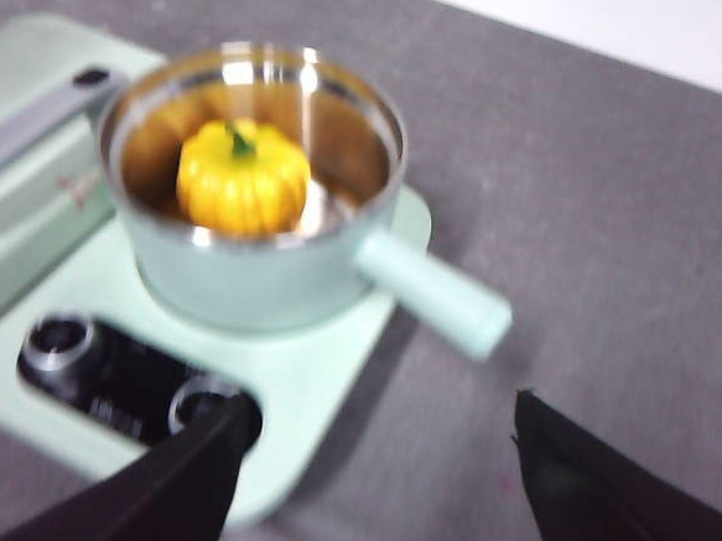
### depth check: the spot at pixel 227,97 beyond the spot at pixel 10,150?
yes

### Which one is farther, camera-wise: the spot at pixel 494,50 or the spot at pixel 32,393?
the spot at pixel 494,50

### The pumpkin at 243,176 or the spot at pixel 613,53, farther from camera?
the spot at pixel 613,53

